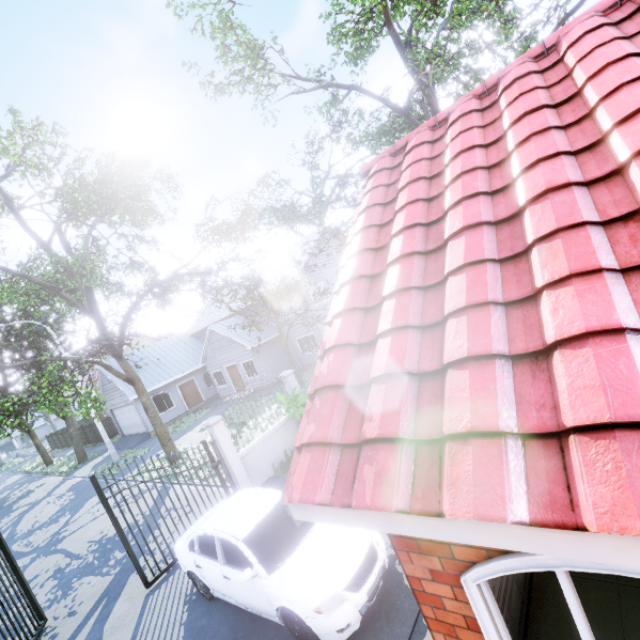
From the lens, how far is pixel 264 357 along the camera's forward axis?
24147 mm

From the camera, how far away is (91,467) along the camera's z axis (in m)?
23.8

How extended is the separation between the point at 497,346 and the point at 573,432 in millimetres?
562

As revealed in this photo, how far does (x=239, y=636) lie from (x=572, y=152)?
7.64 m

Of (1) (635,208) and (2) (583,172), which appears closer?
(1) (635,208)

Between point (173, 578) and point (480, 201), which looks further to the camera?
point (173, 578)

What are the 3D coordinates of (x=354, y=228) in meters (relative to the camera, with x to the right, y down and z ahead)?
(0.41, -1.08, 4.07)

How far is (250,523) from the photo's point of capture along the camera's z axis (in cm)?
590

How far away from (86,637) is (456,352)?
389 inches

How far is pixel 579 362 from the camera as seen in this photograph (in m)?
1.53

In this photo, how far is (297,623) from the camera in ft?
15.6

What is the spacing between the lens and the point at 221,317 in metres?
28.2

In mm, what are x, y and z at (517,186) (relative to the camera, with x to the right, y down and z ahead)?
(1469, -987, 2542)

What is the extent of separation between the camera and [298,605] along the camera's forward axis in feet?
15.2

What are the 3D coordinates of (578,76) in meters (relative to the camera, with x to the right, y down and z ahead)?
(2.08, -1.96, 2.78)

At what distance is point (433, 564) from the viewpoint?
245cm

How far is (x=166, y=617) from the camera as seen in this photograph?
6572mm

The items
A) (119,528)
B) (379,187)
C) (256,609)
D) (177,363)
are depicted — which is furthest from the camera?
(177,363)

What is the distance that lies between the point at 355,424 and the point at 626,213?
1.98 meters

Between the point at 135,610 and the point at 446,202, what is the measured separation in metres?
9.70

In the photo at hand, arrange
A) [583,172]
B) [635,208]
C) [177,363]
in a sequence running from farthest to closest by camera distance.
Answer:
1. [177,363]
2. [583,172]
3. [635,208]

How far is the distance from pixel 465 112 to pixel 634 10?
137 cm

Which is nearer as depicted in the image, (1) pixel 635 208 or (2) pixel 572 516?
(2) pixel 572 516
